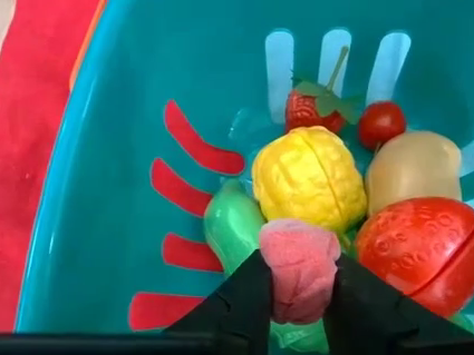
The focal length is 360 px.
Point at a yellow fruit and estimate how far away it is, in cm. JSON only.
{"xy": [309, 189], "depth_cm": 14.6}
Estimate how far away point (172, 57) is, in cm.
14.0
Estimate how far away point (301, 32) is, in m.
0.17
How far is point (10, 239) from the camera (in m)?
0.19
